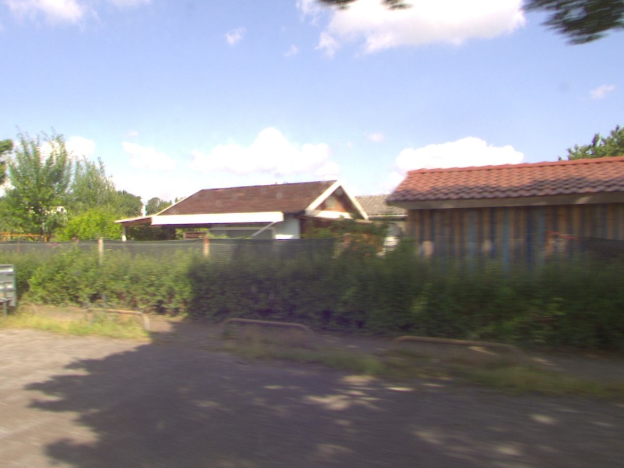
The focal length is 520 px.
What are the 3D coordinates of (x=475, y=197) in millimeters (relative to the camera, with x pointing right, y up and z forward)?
(3044, 665, 10355)

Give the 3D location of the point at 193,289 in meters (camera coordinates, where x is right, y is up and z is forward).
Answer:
(-2.39, -1.08, 10.10)

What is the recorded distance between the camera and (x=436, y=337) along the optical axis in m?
8.46

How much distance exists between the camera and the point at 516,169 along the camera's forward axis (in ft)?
39.3

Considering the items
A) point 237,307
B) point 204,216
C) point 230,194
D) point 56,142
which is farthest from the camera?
point 56,142

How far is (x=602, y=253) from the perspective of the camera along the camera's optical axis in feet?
27.1

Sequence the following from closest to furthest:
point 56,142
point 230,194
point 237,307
1. point 237,307
2. point 230,194
3. point 56,142

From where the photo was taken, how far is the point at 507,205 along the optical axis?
1026 cm

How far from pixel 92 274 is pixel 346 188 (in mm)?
7028

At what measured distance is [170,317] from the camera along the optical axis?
1032 cm

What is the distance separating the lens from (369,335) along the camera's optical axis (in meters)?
8.56

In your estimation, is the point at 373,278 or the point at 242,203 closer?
the point at 373,278

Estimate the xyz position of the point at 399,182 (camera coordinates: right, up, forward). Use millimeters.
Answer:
(1975, 1148, 12377)

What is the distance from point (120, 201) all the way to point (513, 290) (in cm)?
3907

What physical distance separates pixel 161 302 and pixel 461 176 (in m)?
7.25

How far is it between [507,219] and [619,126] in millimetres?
38194

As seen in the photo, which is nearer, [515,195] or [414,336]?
[414,336]

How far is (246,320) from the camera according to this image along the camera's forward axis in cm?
970

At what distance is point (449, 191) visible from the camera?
11.1 meters

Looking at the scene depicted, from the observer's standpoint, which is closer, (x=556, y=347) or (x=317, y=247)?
(x=556, y=347)

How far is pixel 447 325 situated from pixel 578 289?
1.84 meters

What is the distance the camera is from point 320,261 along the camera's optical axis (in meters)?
9.41

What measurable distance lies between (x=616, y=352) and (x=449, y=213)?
13.3 ft
